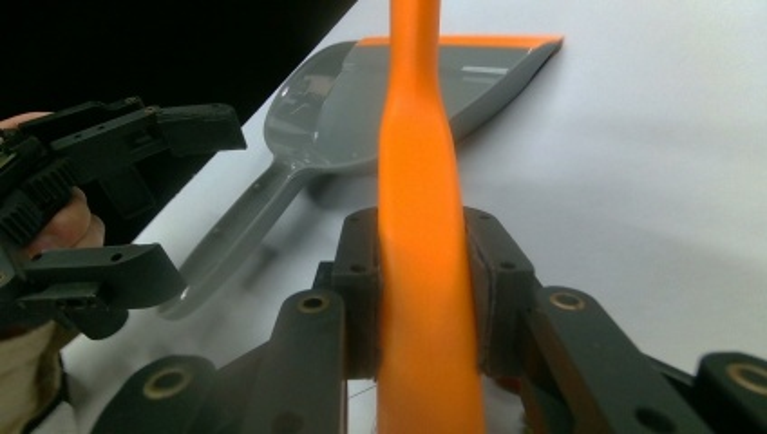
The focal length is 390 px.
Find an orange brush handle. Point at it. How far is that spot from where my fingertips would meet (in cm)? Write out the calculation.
Where the fingertips would meet: pixel (413, 239), depth: about 11.2 cm
Orange brush handle: pixel (429, 391), depth: about 7.2 cm
Ahead = object depth - fingertip depth = 7.2 - 11.2 = -4.0 cm
Right of the fingertips: about 0.0 cm
Down from the fingertips: about 2.6 cm
Total distance = sqrt(ahead^2 + right^2 + down^2) = sqrt((-4.0)^2 + 0.0^2 + 2.6^2) = 4.8 cm
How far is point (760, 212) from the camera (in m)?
0.135
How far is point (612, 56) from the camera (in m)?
0.204
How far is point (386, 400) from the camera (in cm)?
7.4
